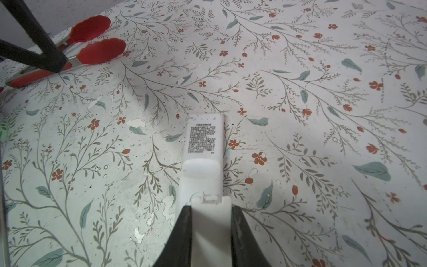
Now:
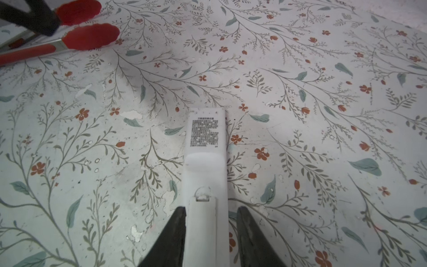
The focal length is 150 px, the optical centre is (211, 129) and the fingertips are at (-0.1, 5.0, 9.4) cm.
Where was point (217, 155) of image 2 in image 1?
[213, 161]
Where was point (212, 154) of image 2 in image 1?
[208, 160]
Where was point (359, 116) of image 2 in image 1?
[368, 116]
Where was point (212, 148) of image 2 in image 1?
[209, 154]
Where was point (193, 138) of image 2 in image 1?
[190, 145]
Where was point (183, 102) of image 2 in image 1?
[183, 108]
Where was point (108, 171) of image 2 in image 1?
[115, 177]
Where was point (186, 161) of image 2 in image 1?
[183, 167]
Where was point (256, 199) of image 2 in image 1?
[252, 204]
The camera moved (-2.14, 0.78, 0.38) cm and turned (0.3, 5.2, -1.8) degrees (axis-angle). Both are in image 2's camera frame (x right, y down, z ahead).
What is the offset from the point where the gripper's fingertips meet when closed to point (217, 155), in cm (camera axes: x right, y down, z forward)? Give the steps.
In image 1: (213, 161)
Lens distortion: small
With the camera's turn undone = (213, 161) rotated by (-0.3, -5.2, 1.8) degrees = (198, 162)
Disparity in x = 198 − 217 = -19 px
Pixels from centre = 198 − 211 = -13 px
Depth = (focal length × move right − pixels from centre × move ahead) ÷ disparity = (150 × (-2.14) − (-13) × 0.38) ÷ (-19) = (-321 − (-4.94)) ÷ (-19) = -316.06 ÷ (-19) = 16.6 cm
Right of the camera ≈ 0.6 cm
Down from the camera ≈ 2.7 cm
Offset = (right, down, depth) − fingertips = (0.6, 2.7, 16.6) − (-0.1, 5.0, 9.4) = (0.7, -2.3, 7.2) cm
Between the fingers? no
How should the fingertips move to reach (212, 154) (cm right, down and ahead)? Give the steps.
In image 1: (208, 160)
Lens distortion: small
With the camera's turn undone = (208, 160) rotated by (-0.3, -5.2, 1.8) degrees = (193, 161)
Disparity in x = 193 − 212 = -19 px
Pixels from centre = 193 − 211 = -18 px
Depth = (focal length × move right − pixels from centre × move ahead) ÷ disparity = (150 × (-2.14) − (-18) × 0.38) ÷ (-19) = (-321 − (-6.84)) ÷ (-19) = -314.16 ÷ (-19) = 16.5 cm
Right of the camera ≈ 0.1 cm
Down from the camera ≈ 2.6 cm
Offset = (right, down, depth) − fingertips = (0.1, 2.6, 16.5) − (-0.1, 5.0, 9.4) = (0.2, -2.4, 7.1) cm
Between the fingers? no
